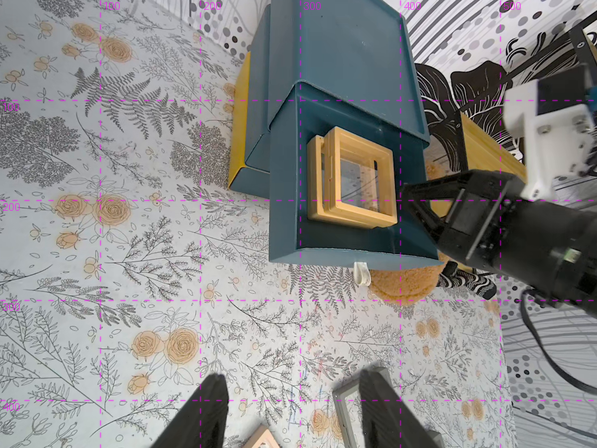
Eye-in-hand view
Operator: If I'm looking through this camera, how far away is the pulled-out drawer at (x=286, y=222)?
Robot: 24 centimeters.
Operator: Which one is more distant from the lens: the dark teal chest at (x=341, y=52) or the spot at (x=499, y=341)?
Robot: The spot at (x=499, y=341).
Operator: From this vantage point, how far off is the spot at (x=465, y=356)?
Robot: 61 centimeters.
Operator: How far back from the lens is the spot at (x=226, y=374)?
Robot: 34 centimeters.
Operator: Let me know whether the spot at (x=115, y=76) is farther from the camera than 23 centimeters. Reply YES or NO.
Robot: YES.
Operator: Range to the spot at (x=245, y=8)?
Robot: 46 centimeters.
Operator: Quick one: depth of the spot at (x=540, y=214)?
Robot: 20 centimeters.
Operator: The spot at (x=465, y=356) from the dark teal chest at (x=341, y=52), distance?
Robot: 64 centimeters.
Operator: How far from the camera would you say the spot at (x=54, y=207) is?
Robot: 30 centimeters.
